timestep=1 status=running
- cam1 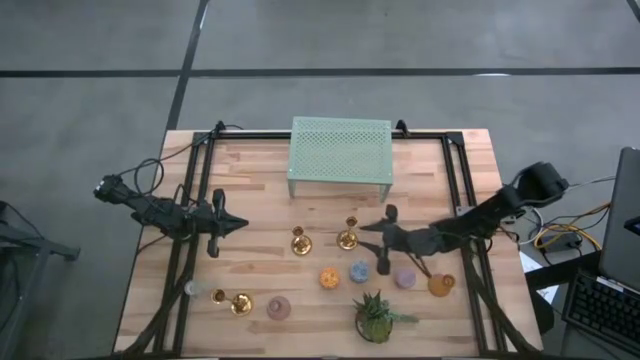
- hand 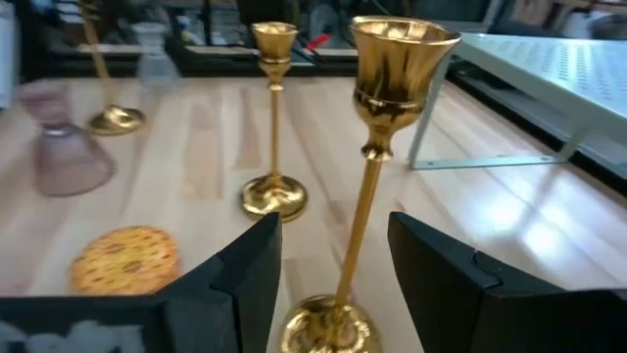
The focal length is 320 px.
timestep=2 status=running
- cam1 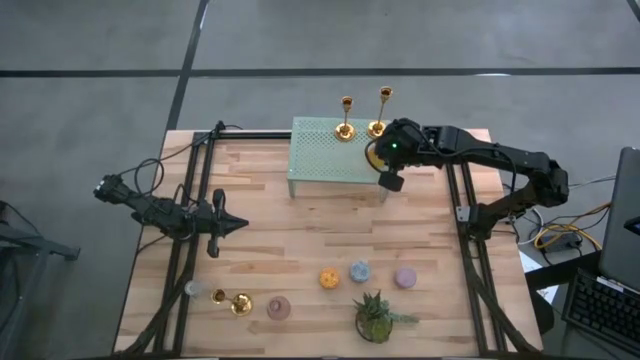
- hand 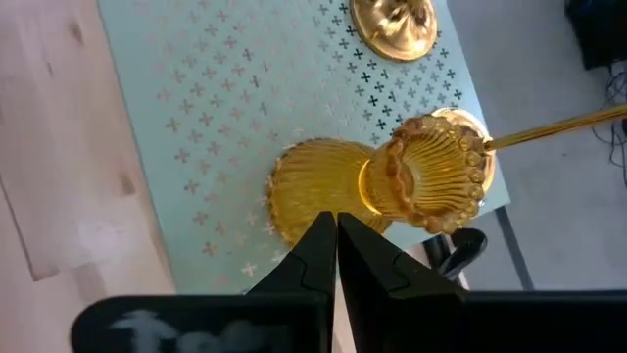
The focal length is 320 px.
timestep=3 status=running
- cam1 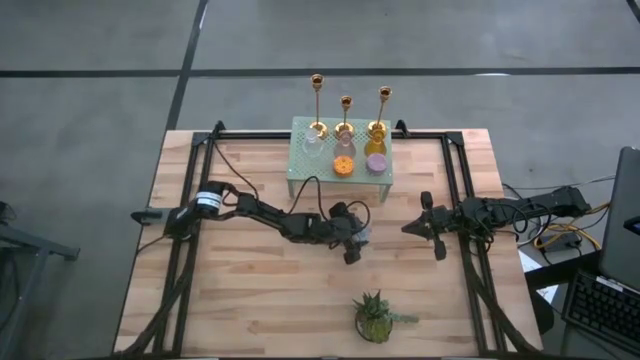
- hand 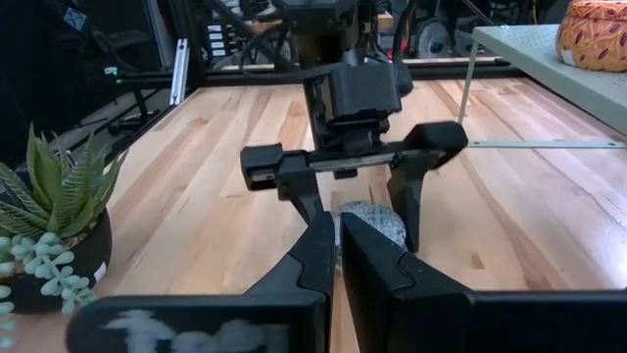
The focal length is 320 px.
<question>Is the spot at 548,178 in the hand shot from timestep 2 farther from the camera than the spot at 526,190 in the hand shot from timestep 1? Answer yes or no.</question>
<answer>yes</answer>
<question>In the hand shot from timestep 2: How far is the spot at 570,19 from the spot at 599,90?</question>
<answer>approximately 51.8 cm</answer>
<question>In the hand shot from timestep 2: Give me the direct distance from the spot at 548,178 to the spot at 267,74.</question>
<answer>approximately 212.7 cm</answer>
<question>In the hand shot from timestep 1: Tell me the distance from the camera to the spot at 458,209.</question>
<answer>approximately 32.8 cm</answer>
